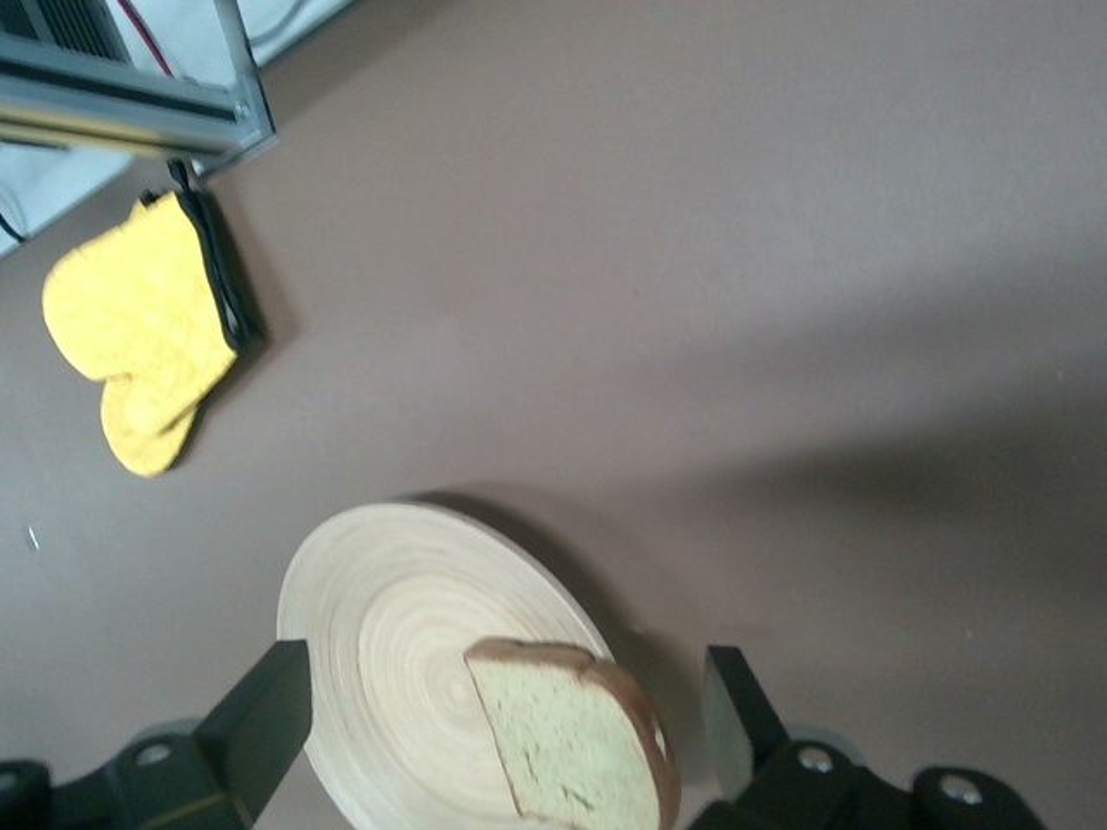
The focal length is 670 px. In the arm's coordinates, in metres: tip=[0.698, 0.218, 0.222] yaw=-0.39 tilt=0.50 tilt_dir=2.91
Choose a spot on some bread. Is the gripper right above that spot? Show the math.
Bread: at (585, 756)
Spot straight below the gripper: (736, 456)
Gap right in the picture ≈ -0.063 m
Gap up in the picture ≈ -0.168 m
Picture right, in the arm's axes = (cos(yaw), sin(yaw)) = (cos(-0.39), sin(-0.39)) = (0.925, -0.380)
Picture up, in the arm's axes = (-sin(yaw), cos(yaw)) = (0.380, 0.925)
Move = gap right · picture right + gap up · picture up = -0.063 · (0.925, -0.380) + (-0.168) · (0.380, 0.925) = (-0.122, -0.131) m
Goal = tip + move = (0.698, 0.218) + (-0.122, -0.131) = (0.576, 0.087) m
Distance to move = √((-0.122)² + (-0.131)²) = 0.179 m
Lined up (within 0.02 m)? 0.179 ≥ 0.02, so no
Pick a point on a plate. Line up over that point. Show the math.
Plate: at (393, 587)
Spot straight below the gripper: (736, 456)
Gap right in the picture ≈ -0.235 m
Gap up in the picture ≈ -0.118 m
Picture right, in the arm's axes = (cos(yaw), sin(yaw)) = (cos(-0.39), sin(-0.39)) = (0.925, -0.380)
Picture up, in the arm's axes = (-sin(yaw), cos(yaw)) = (0.380, 0.925)
Move = gap right · picture right + gap up · picture up = -0.235 · (0.925, -0.380) + (-0.118) · (0.380, 0.925) = (-0.262, -0.020) m
Goal = tip + move = (0.698, 0.218) + (-0.262, -0.020) = (0.436, 0.198) m
Distance to move = √((-0.262)² + (-0.020)²) = 0.263 m
Lined up before the move (within 0.02 m)? 0.263 ≥ 0.02, so no
